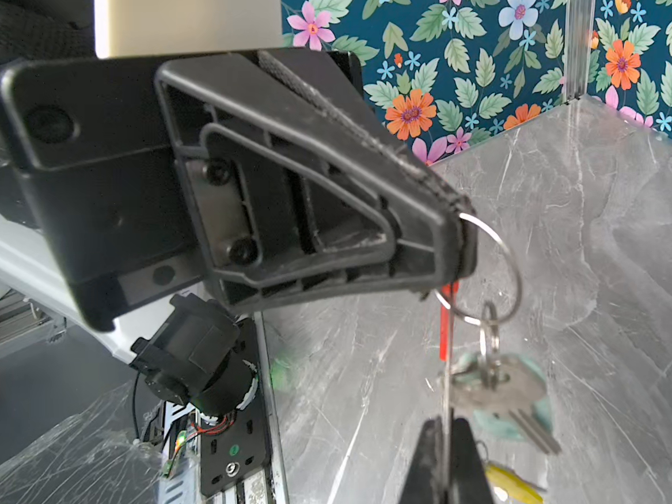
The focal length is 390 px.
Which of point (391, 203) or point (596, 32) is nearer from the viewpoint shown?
point (391, 203)

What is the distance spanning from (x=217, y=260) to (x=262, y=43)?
2.58 inches

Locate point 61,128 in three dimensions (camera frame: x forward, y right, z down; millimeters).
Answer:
(101, -57, -26)

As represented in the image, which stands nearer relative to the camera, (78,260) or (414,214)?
(414,214)

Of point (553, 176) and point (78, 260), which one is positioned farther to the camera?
point (553, 176)

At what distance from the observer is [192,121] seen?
104 mm

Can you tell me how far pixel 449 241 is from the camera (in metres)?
0.071

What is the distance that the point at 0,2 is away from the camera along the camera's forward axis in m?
0.153

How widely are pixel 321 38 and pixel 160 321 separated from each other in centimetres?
44.5

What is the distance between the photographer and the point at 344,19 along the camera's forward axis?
2.013 ft

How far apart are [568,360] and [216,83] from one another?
0.443 metres

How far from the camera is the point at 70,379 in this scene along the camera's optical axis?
2.189 ft

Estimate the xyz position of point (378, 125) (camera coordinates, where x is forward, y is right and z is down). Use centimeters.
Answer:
(9.1, 1.0, -2.8)

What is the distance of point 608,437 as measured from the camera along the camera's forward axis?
1.116ft

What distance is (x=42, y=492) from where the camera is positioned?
0.561 m

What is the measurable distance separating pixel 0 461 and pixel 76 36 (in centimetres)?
61.3

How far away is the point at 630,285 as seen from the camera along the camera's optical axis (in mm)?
418
